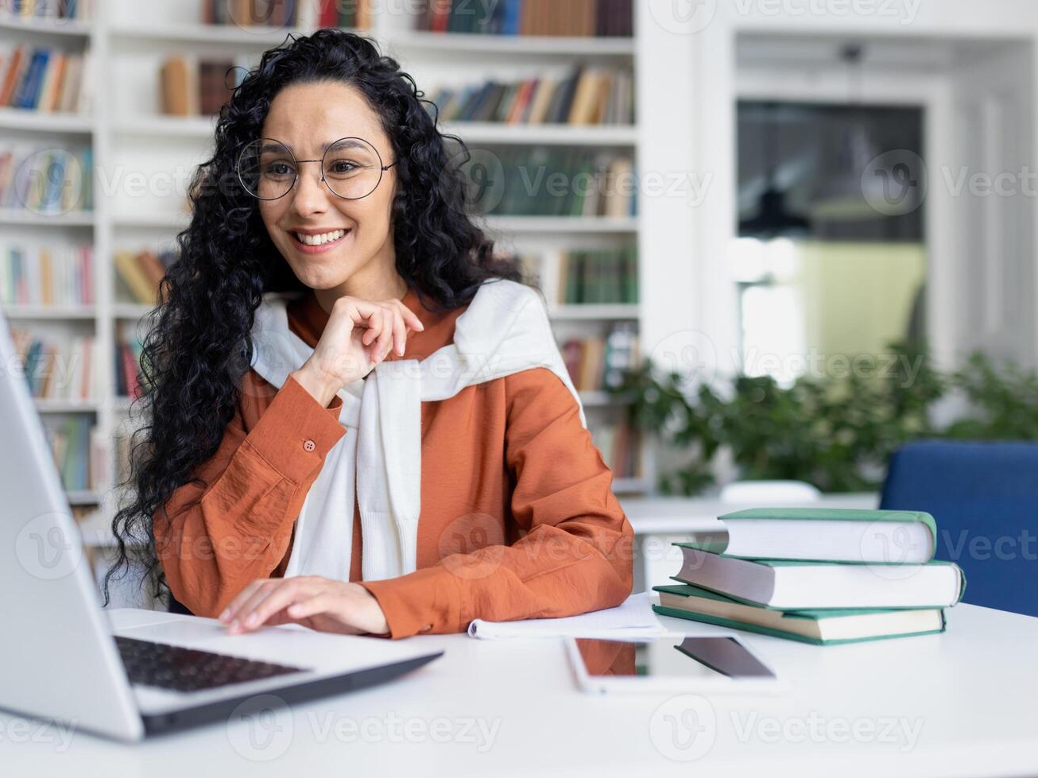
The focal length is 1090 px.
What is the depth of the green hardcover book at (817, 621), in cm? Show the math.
Edges: (655, 605), (940, 632)
Physical span across the view ≈ 26.9 cm
Apparent span = √((940 - 655)² + (632 - 605)²) = 286 px
Depth = focal length · physical span / apparent span = 1090 · 26.9 / 286 = 102.5 cm
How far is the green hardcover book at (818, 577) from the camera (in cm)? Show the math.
Edges: (677, 574), (961, 592)
Physical span across the view ≈ 26.9 cm
Apparent span = √((961 - 677)² + (592 - 574)²) = 285 px
Depth = focal length · physical span / apparent span = 1090 · 26.9 / 285 = 102.9 cm
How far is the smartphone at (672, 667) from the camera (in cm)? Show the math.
Edges: (569, 664), (766, 664)
Physical span across the view ≈ 15.6 cm
Apparent span = 766 - 569 = 197 px
Depth = focal length · physical span / apparent span = 1090 · 15.6 / 197 = 86.3 cm
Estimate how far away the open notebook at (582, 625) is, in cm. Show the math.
Edges: (468, 634), (654, 613)
Physical span across the view ≈ 18.4 cm
Apparent span = √((654 - 468)² + (634 - 613)²) = 187 px
Depth = focal length · physical span / apparent span = 1090 · 18.4 / 187 = 107.3 cm
